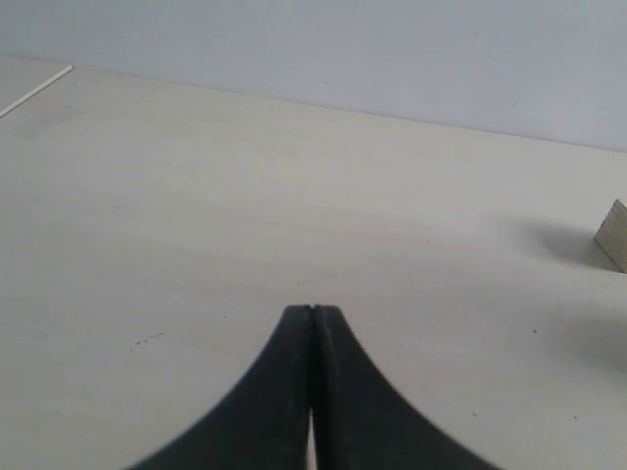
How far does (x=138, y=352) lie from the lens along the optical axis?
1.032 ft

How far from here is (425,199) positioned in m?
0.51

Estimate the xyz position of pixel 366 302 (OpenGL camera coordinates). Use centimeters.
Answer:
(4.3, -6.9, -37.5)

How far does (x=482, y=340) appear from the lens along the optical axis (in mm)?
358

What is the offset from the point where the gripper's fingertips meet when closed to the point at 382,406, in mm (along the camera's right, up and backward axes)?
(9, 2, 45)

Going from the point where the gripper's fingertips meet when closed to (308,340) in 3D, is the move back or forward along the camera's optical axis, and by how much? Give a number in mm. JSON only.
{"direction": "back", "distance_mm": 23}

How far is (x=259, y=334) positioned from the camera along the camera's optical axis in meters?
0.34

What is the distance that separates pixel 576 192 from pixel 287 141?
33.7 centimetres

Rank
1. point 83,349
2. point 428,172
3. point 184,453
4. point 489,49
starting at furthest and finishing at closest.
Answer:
point 489,49 > point 428,172 > point 83,349 > point 184,453

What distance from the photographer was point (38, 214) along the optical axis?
412 millimetres

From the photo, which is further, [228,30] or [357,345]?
[228,30]

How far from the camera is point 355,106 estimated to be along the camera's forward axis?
661mm

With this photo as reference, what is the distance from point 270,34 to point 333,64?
0.09 meters

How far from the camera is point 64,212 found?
0.42 meters

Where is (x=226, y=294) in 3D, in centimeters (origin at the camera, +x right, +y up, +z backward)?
(-6.4, -6.1, -36.4)

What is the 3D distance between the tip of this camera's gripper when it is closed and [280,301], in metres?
0.25

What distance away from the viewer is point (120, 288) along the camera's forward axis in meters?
0.36

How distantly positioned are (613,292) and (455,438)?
8.92 inches

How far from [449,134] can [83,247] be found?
1.524 ft

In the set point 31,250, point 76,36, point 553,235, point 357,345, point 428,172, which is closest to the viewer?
point 357,345

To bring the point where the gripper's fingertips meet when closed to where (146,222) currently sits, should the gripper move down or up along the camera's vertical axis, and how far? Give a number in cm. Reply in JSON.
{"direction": "up", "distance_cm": 2.4}

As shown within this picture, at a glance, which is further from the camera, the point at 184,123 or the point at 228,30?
the point at 228,30

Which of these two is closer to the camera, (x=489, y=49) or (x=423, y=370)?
(x=423, y=370)

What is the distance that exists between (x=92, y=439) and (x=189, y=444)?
0.809ft

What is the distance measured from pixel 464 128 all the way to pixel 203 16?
374 mm

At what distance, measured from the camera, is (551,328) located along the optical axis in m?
0.38

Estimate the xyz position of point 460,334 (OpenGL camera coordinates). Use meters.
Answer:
(0.111, -0.090, -0.360)
